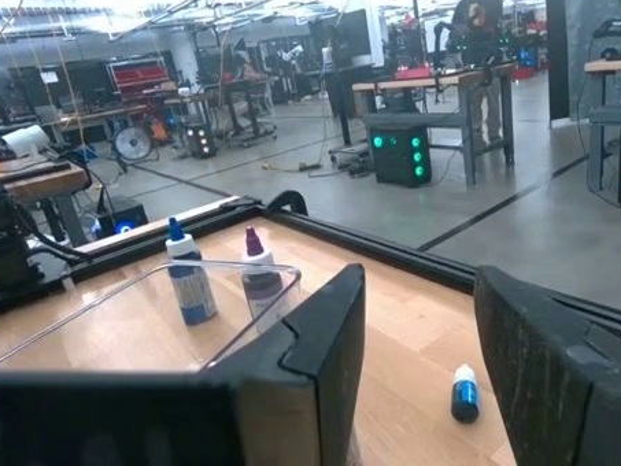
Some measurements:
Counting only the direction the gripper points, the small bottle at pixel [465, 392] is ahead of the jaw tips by fifteen centimetres.
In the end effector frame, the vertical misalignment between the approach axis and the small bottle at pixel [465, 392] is seventeen centimetres down.
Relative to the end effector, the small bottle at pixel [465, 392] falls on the right.
